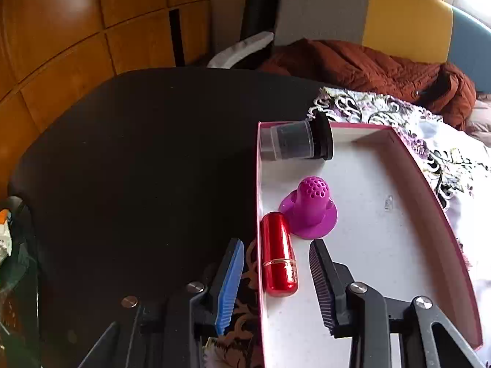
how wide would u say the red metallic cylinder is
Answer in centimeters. Roughly 2.5 cm.
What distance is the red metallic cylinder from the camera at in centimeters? Depth: 16.0 cm.
